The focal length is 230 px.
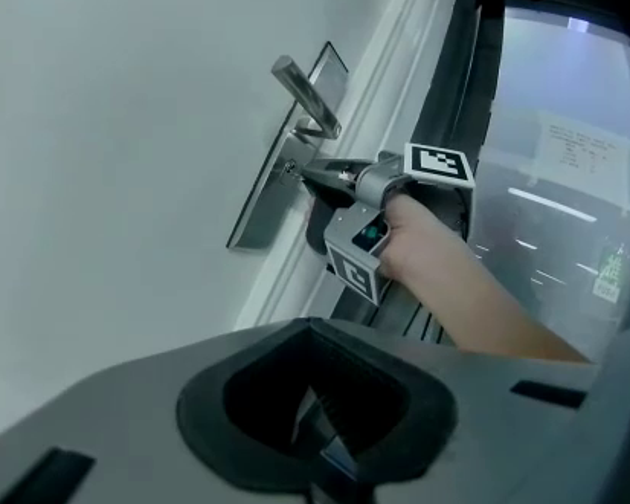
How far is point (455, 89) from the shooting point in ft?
1.716

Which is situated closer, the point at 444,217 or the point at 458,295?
the point at 458,295

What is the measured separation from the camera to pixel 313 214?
270mm

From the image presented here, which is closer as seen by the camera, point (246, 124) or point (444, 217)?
point (444, 217)

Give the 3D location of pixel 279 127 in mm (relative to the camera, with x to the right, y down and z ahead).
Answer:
(-46, -163, 271)

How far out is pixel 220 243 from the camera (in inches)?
11.26

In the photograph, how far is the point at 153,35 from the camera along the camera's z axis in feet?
0.381

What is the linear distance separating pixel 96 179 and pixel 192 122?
0.349 feet

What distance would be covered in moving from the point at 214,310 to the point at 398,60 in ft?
1.821

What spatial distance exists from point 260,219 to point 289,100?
6.63 inches

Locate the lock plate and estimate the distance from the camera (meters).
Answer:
(267, 190), 0.293 meters

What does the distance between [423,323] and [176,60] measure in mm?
761

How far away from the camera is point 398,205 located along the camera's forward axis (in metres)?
0.192

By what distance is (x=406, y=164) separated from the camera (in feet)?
0.631

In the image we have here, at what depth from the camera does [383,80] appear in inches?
13.24

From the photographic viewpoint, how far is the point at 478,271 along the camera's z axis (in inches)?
6.62

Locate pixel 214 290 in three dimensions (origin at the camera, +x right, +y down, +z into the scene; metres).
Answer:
(-0.142, 0.059, 0.314)

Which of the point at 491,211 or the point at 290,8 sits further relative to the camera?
the point at 491,211
